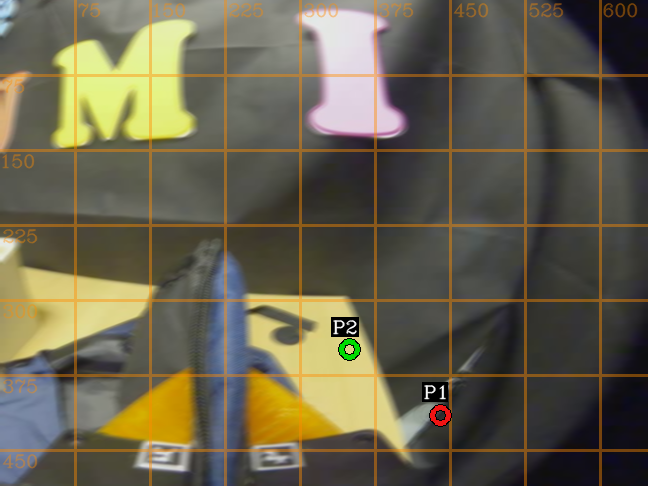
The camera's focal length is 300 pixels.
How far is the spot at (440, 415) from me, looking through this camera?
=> 729 millimeters
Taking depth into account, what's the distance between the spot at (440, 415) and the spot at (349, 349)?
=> 585 millimeters
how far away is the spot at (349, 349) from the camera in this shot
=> 467 millimeters
